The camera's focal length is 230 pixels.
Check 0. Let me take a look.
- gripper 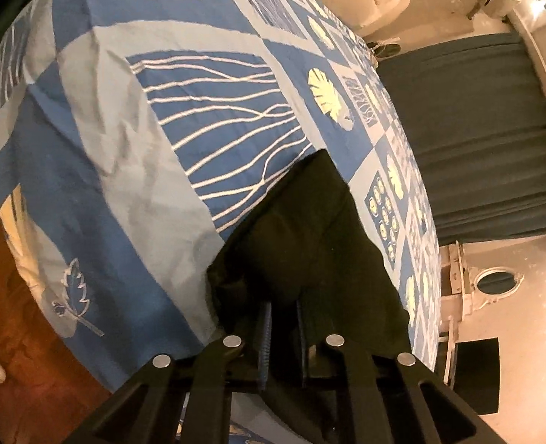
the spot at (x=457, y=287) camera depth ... 191.0cm
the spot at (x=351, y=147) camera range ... 33.7cm
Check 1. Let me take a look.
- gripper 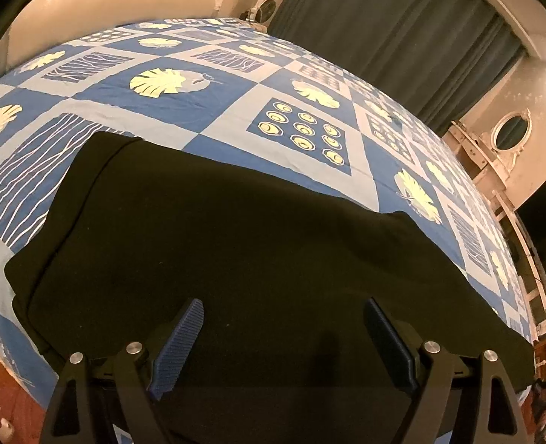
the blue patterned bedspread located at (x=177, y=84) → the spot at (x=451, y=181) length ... 81.2cm
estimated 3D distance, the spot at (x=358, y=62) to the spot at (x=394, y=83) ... 51.6cm
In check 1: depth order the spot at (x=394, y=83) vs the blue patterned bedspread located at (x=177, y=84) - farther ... The spot at (x=394, y=83)
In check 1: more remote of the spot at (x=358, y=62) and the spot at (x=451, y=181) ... The spot at (x=358, y=62)
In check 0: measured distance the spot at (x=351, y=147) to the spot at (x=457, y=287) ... 264.5cm
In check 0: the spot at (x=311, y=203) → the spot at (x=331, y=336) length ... 10.5cm
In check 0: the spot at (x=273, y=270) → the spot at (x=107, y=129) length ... 11.6cm
